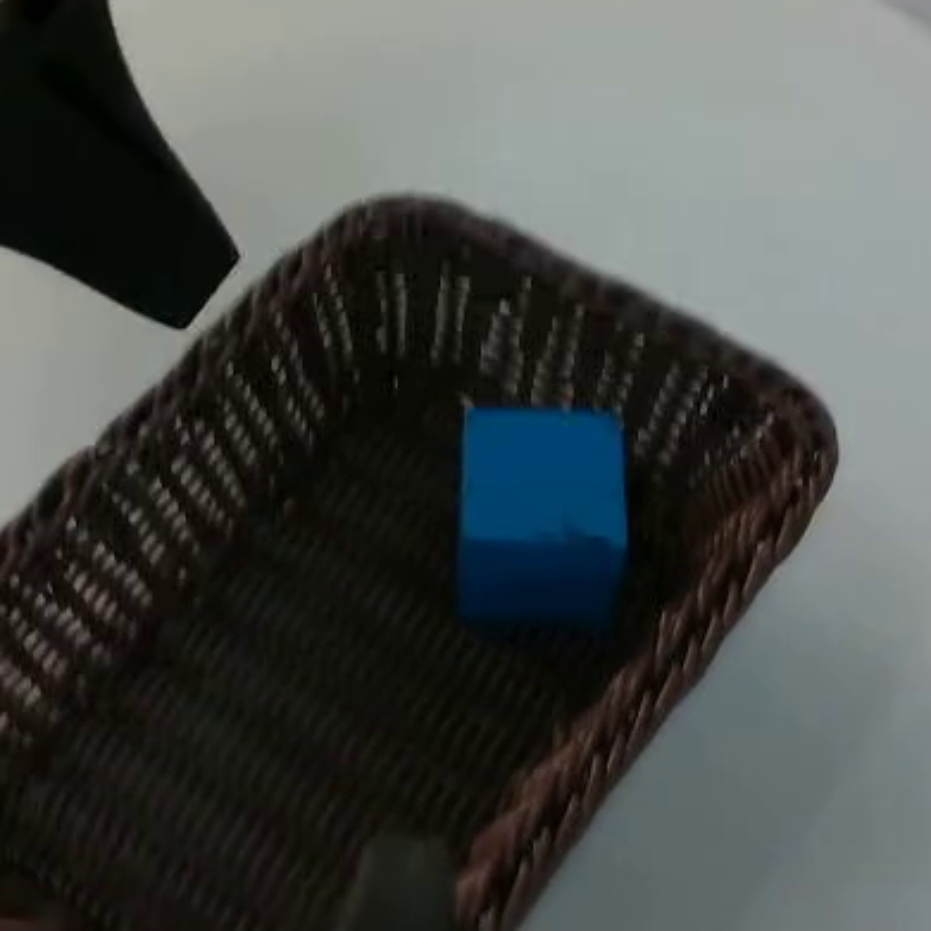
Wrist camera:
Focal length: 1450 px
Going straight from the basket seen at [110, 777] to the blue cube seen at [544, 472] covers 7 inches.
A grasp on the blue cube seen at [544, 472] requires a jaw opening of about 2 inches.
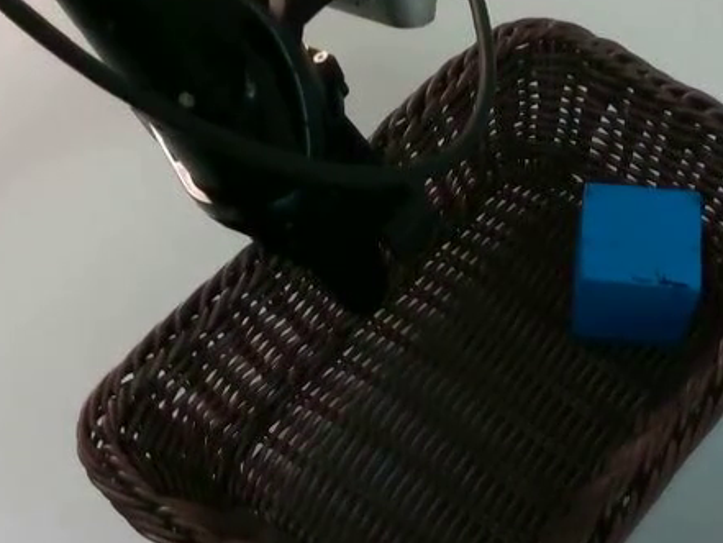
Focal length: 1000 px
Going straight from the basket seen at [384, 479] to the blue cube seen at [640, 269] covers 5 inches.
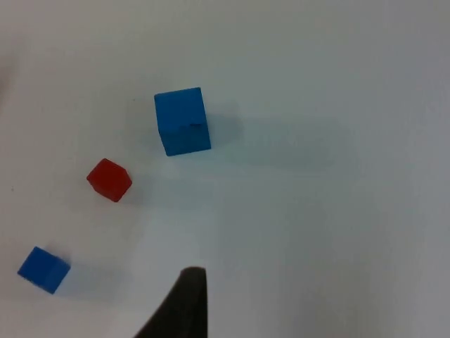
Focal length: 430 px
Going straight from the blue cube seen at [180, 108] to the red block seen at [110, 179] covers 4 inches.
